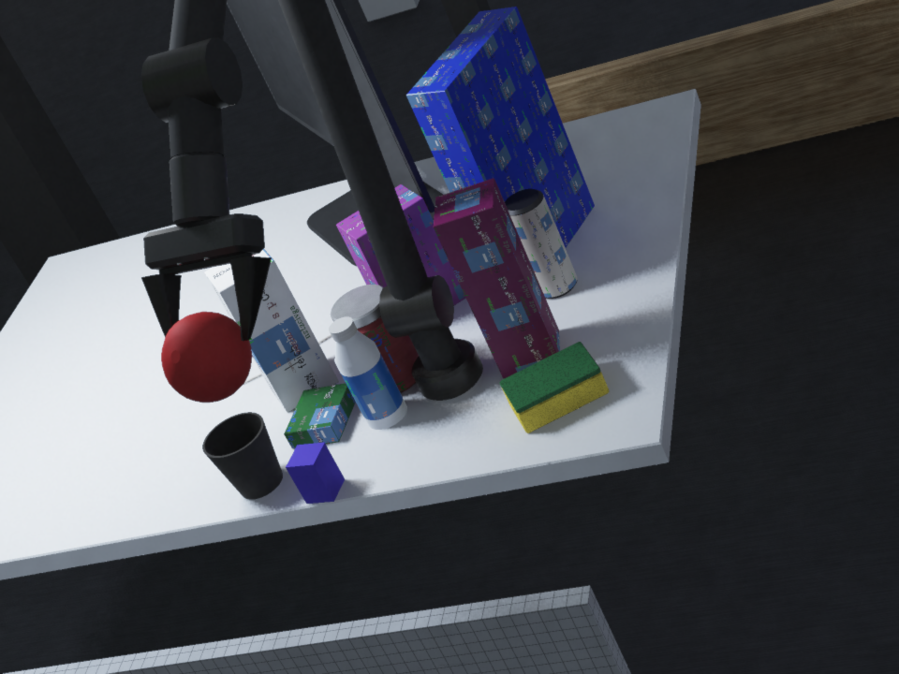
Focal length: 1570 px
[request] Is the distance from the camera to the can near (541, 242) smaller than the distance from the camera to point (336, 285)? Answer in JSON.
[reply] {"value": true}
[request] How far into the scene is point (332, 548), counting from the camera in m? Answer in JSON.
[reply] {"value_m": 2.72}
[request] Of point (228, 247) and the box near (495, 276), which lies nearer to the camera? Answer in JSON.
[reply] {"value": "point (228, 247)"}
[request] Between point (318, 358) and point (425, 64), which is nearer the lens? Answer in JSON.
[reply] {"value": "point (318, 358)"}
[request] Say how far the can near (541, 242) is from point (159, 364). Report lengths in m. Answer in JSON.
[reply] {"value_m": 0.61}
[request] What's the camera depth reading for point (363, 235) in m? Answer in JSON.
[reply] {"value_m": 1.92}
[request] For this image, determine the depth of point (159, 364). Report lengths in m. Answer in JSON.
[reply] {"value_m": 2.19}
